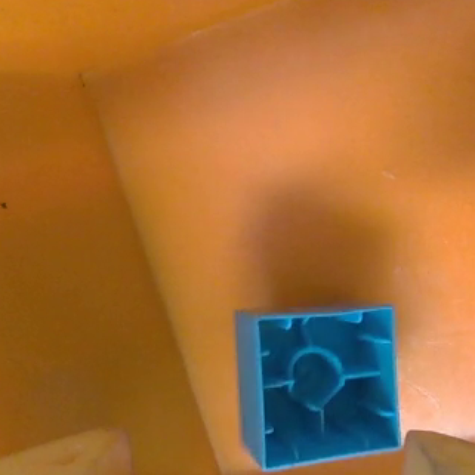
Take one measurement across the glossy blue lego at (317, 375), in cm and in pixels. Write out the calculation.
True size ≈ 3.2 cm
Edges: (314, 310), (322, 459)
Apparent size = √((322 − 314)² + (459 − 310)²) = 149 px
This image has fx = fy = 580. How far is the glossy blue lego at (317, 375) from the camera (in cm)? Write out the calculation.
Depth = focal length × true size / apparent size = 580 × 3.2 / 149 = 12.5 cm
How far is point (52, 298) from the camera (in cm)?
11.6
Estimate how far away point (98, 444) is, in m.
0.08
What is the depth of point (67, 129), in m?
0.13
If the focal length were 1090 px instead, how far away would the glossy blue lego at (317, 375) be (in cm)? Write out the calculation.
Depth = focal length × true size / apparent size = 1090 × 3.2 / 149 = 23.4 cm
